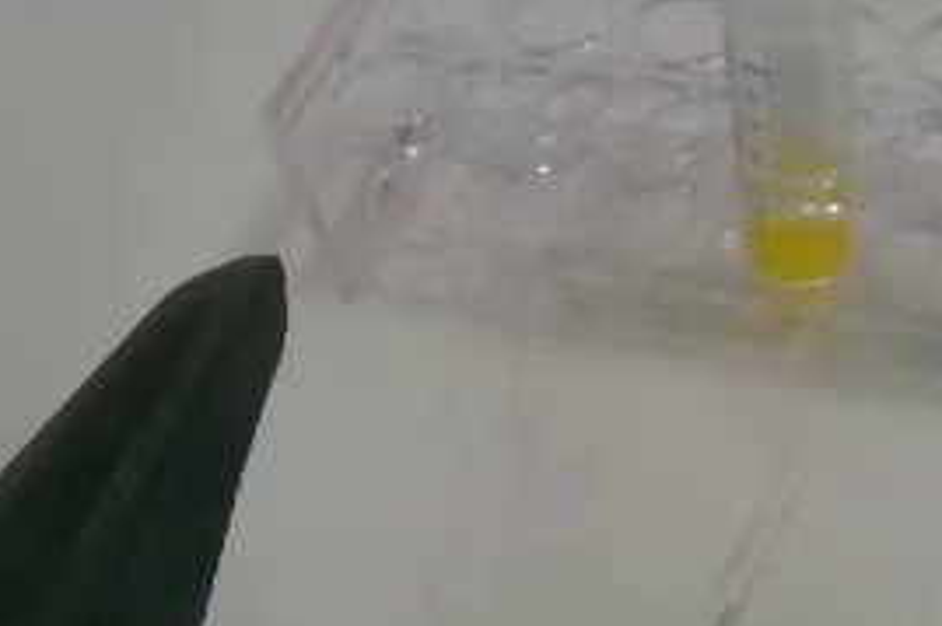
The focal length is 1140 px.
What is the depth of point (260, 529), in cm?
30.7
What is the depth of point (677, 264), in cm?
33.9
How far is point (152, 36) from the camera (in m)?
0.443
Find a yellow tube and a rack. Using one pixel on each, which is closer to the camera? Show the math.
Yellow tube: pixel (793, 103), depth ≈ 26.2 cm
Rack: pixel (544, 138), depth ≈ 35.2 cm
Comparison: 26.2 < 35.2
Closer: yellow tube
